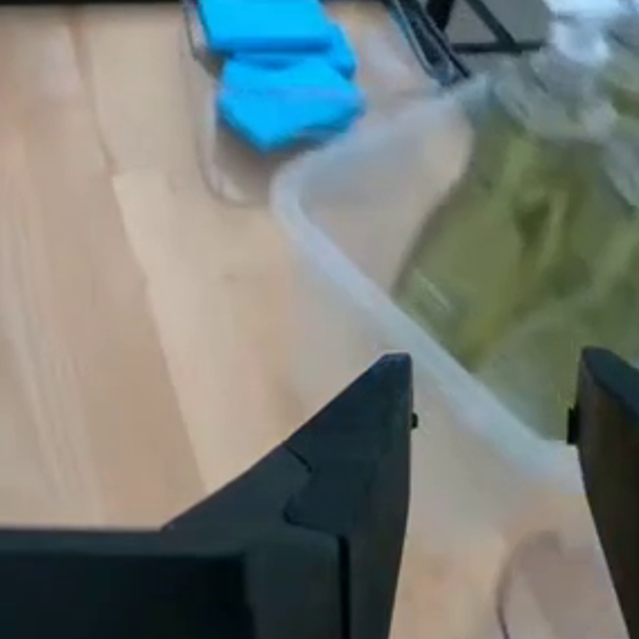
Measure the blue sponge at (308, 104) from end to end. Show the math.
Actual size ≈ 11.4 cm
Endpoints: (217, 107), (362, 103)
Apparent size = √((362 - 217)² + (107 - 103)²) = 145 px
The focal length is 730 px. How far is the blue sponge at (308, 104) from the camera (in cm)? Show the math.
Depth = focal length × actual size / apparent size = 730 × 11.4 / 145 = 57.4 cm
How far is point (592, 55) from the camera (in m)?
0.307
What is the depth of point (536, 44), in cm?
263.1
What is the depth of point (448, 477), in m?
0.362
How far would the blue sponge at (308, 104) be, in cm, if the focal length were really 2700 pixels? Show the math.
Depth = focal length × actual size / apparent size = 2700 × 11.4 / 145 = 212.3 cm
